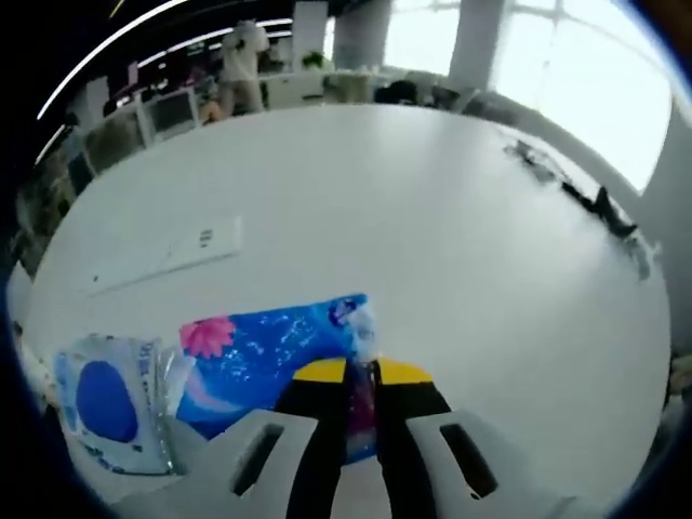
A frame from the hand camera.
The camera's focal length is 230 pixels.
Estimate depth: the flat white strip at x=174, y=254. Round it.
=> Roughly 18 cm.
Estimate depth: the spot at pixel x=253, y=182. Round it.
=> Roughly 27 cm.
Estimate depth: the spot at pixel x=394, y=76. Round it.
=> Roughly 273 cm.
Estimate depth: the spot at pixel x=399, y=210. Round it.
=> Roughly 25 cm.
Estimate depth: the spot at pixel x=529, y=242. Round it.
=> Roughly 24 cm.
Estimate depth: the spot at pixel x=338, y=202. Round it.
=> Roughly 25 cm.
